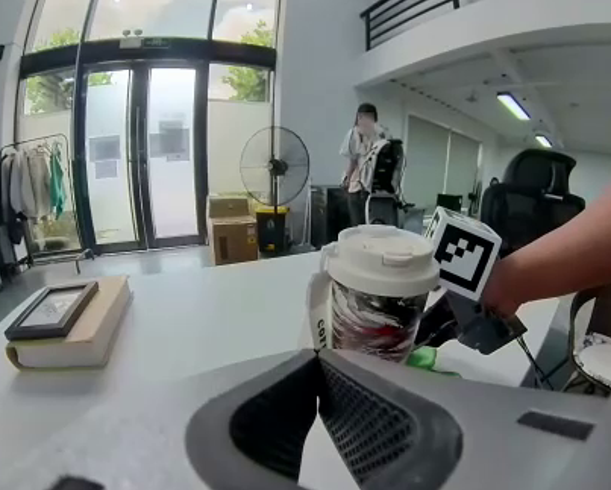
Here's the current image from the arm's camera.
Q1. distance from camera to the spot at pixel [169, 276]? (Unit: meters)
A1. 0.5 metres.

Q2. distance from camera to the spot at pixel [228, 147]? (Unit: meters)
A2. 2.9 metres.

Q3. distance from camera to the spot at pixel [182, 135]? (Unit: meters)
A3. 2.6 metres.

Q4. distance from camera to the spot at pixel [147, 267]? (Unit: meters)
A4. 2.3 metres.

